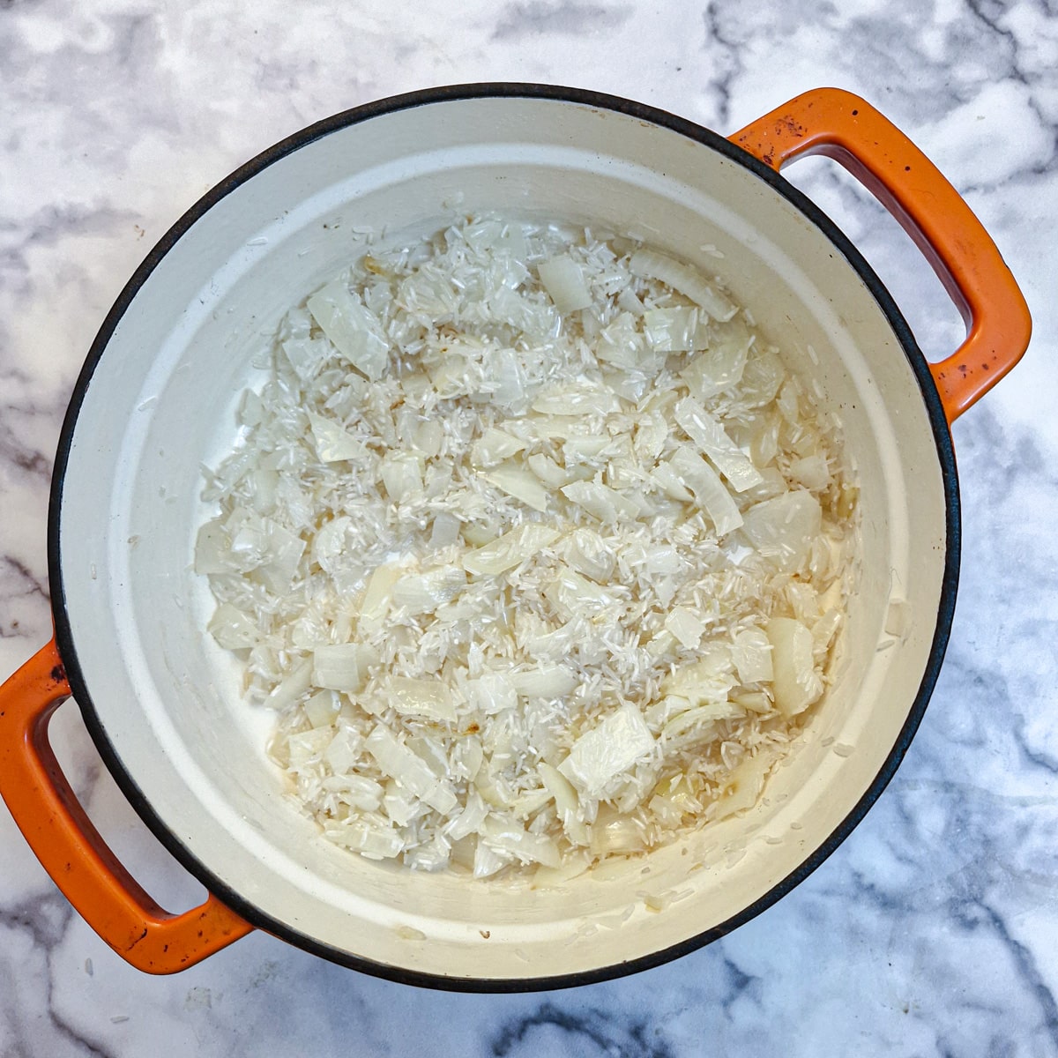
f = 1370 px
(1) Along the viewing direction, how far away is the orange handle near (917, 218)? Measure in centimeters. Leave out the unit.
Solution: 37.6
